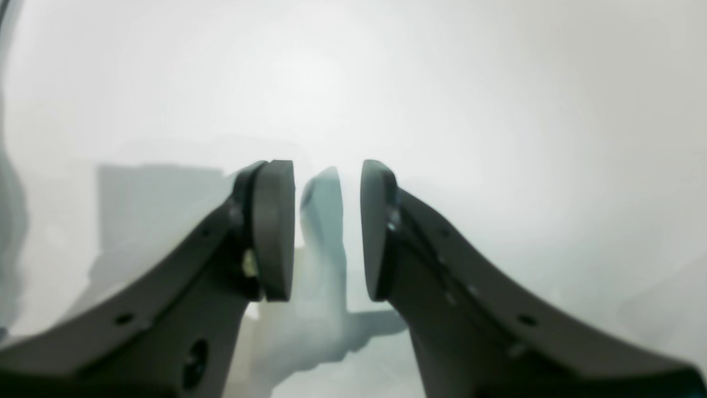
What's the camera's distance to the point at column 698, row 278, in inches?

8.8

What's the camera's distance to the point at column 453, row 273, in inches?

2.6

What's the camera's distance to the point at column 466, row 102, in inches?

5.9

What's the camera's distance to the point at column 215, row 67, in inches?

4.6

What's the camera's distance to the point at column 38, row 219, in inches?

4.3

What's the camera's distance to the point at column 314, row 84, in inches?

5.1

